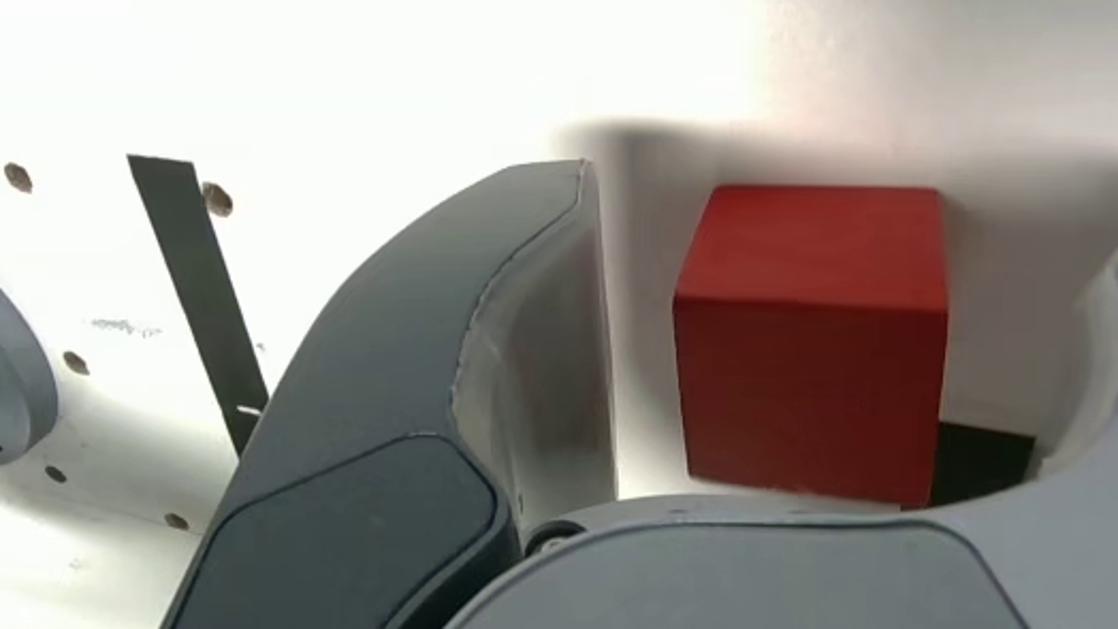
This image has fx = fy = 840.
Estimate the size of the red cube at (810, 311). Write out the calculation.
Physical span ≈ 5.3 cm
Edges: (808, 492), (812, 189)
Span in the image = √((812 - 808)² + (492 - 189)²) = 303 px
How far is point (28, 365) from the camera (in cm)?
25.8
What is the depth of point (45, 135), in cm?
20.9
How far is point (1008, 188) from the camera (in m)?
0.145
